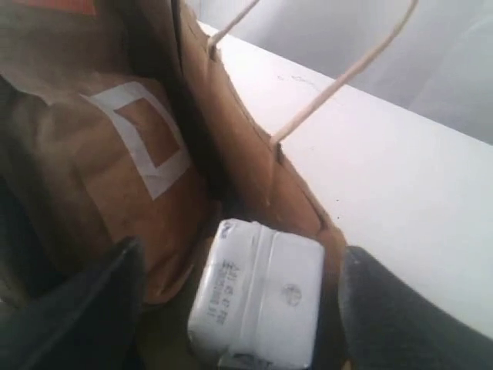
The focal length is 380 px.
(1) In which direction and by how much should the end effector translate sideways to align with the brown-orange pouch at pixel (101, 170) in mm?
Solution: 69 mm to the left
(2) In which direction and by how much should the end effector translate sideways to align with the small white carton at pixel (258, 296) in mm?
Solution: 5 mm to the right
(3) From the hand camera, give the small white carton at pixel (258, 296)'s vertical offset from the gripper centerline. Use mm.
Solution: 20 mm down
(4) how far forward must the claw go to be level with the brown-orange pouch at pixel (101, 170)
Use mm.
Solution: ~72 mm
